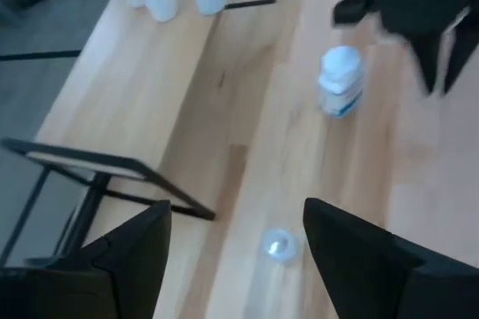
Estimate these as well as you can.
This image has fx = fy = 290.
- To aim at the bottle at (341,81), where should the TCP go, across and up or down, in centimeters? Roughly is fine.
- right: 14 cm and up: 3 cm
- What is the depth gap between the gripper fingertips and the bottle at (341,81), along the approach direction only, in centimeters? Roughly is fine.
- 24 cm
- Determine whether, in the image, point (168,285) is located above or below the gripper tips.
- below
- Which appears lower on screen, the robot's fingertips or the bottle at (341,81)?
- the robot's fingertips
